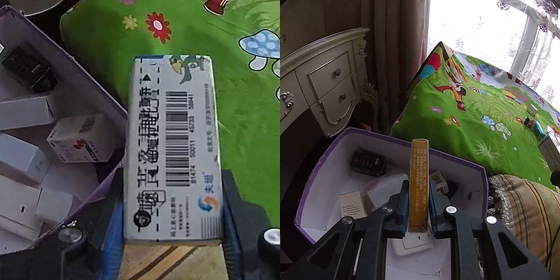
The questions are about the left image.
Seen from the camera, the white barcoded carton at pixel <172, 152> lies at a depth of 106 millimetres.
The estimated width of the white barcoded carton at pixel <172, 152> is 32 millimetres.
